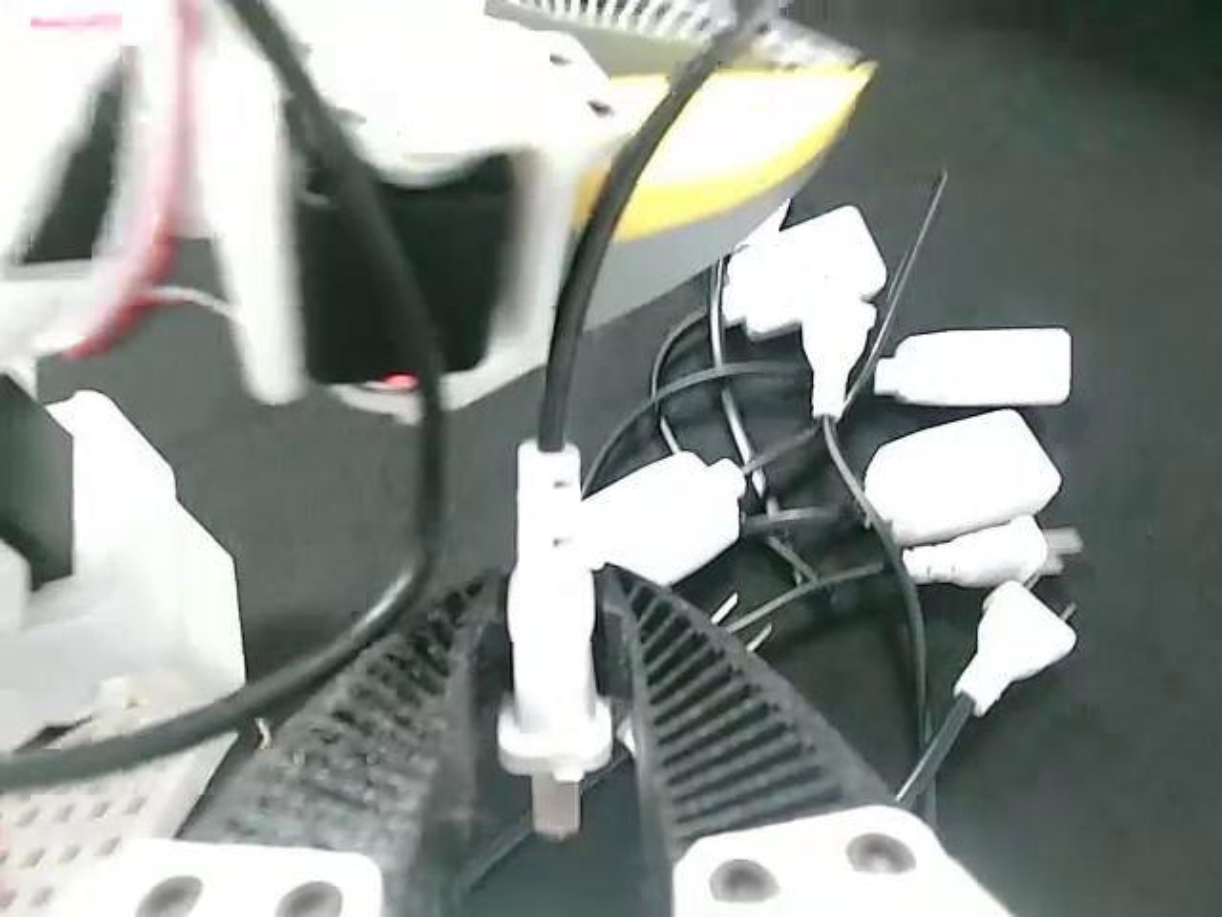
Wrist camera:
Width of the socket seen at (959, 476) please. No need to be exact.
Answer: To grasp the socket seen at (959, 476), the gripper must open about 3cm.
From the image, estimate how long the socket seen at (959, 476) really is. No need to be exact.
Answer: The longest side of the socket seen at (959, 476) is approximately 5cm.
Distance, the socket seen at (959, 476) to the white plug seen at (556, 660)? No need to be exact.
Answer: The white plug seen at (556, 660) lies at a distance from the socket seen at (959, 476) of about 18cm.
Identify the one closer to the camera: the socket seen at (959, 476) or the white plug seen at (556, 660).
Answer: In the depth comparison of the socket seen at (959, 476) and the white plug seen at (556, 660), the closer one is the white plug.
